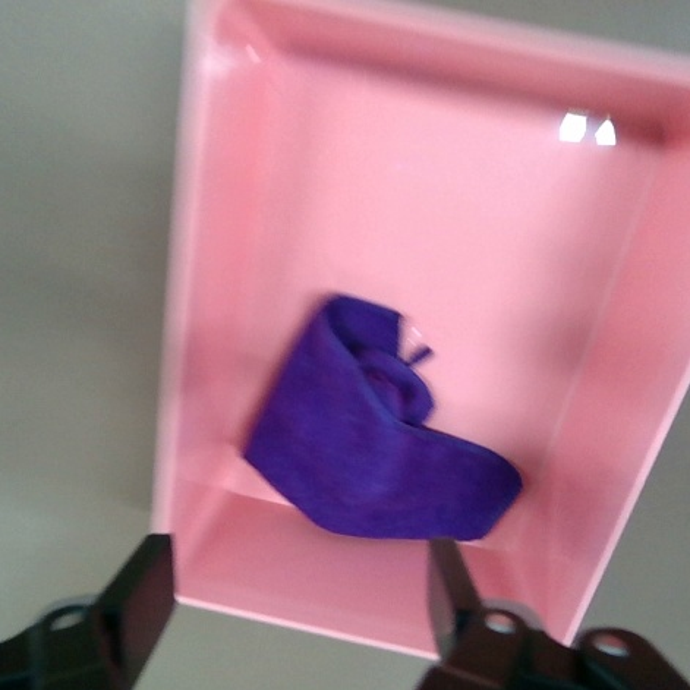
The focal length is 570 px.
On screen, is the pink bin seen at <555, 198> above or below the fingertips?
Above.
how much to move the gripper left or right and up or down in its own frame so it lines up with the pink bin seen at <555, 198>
Right by 13.6 cm / up by 13.0 cm.
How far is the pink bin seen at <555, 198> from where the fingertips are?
26.1 cm.
